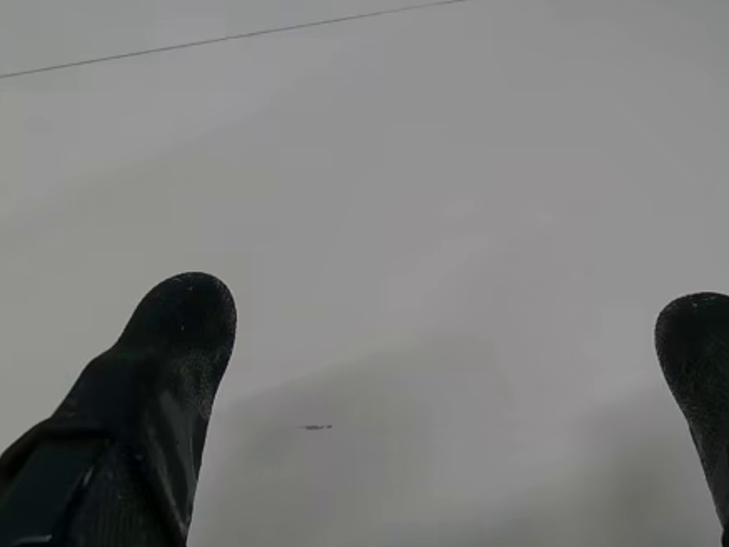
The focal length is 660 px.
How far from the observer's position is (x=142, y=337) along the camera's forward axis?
0.271 ft

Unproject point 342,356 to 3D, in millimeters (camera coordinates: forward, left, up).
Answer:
(151, 5, -19)

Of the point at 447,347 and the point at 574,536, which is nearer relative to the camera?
the point at 574,536

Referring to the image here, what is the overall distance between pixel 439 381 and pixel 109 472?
94 mm

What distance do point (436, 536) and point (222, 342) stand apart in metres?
0.06

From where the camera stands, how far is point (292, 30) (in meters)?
0.28

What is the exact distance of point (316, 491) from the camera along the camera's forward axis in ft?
0.41

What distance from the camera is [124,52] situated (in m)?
0.27

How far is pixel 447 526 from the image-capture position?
0.407 ft

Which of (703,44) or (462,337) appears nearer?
(462,337)

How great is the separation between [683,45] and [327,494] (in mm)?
238

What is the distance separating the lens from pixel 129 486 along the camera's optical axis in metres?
0.07

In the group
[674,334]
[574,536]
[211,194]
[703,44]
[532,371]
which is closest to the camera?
[674,334]

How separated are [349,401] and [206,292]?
0.06 m

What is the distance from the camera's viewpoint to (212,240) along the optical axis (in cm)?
18.5

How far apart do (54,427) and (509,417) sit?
0.10 m

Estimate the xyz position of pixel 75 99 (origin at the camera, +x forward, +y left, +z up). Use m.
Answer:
(0.243, 0.105, 0.063)

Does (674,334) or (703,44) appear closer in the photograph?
(674,334)

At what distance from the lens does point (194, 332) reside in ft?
0.29

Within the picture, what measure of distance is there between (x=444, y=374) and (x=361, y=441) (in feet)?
0.09

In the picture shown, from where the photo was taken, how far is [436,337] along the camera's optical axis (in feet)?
0.52

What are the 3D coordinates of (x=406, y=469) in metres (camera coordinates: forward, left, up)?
(0.132, -0.008, -0.039)

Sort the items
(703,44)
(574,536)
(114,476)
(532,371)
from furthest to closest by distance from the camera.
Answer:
(703,44), (532,371), (574,536), (114,476)
